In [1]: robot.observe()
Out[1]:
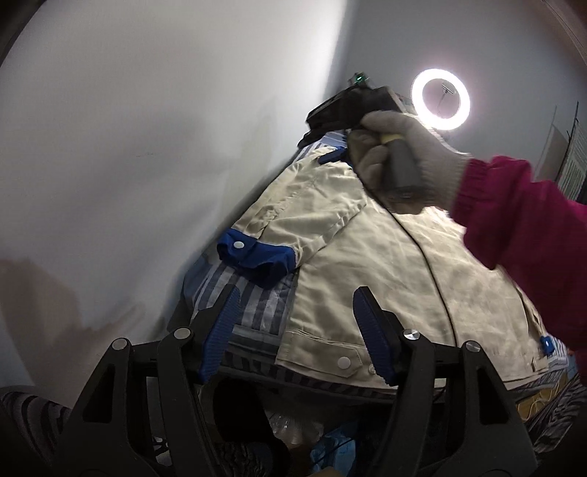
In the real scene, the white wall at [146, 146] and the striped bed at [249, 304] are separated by 0.202 metres, point to point.
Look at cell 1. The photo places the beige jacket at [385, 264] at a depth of 0.346 metres.
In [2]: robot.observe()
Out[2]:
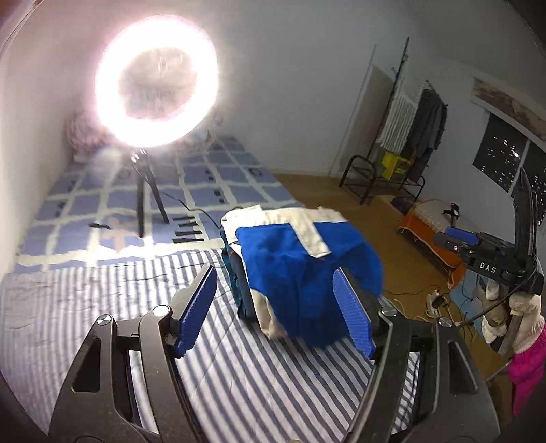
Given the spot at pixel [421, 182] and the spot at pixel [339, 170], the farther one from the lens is the spot at pixel [421, 182].
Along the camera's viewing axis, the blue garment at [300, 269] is 0.321 metres out.
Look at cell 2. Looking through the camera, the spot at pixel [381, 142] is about 1.663 metres away.
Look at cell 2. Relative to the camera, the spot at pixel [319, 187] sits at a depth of 1.836 metres.
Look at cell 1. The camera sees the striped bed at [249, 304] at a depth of 0.252 metres.
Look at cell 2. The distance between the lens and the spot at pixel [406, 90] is 1.390 metres.
